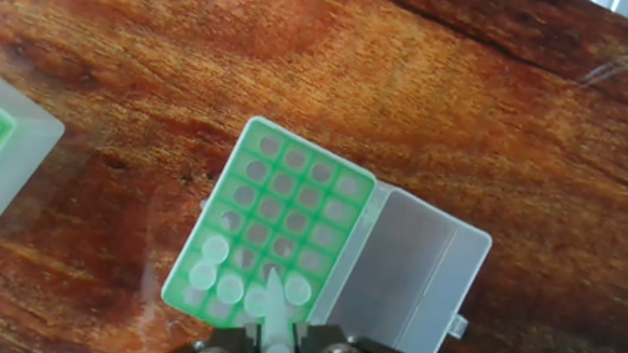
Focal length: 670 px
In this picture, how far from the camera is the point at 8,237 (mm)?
I'd say 515 millimetres.
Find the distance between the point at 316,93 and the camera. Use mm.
Around 528 millimetres.
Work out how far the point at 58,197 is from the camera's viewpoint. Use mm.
I'd estimate 517 millimetres.
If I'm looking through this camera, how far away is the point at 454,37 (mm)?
Close to 535 millimetres.
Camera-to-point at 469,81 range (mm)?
Roughly 538 millimetres.
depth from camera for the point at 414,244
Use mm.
It's 470 millimetres away.
